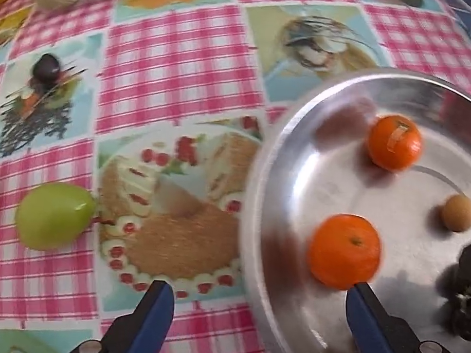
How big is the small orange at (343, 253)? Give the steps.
True size: about 3.9 cm
Opposite edges: (337, 288), (352, 214)
Size in the image = sqrt((352 - 337)^2 + (288 - 214)^2) = 76 px
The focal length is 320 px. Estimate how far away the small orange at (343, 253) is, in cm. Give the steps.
Depth = focal length * true size / size in the image = 320 * 3.9 / 76 = 16.4 cm
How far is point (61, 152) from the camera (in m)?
0.200
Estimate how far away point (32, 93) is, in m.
0.219
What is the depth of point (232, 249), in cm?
18.3
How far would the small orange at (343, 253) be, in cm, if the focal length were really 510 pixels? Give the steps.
Depth = focal length * true size / size in the image = 510 * 3.9 / 76 = 26.2 cm
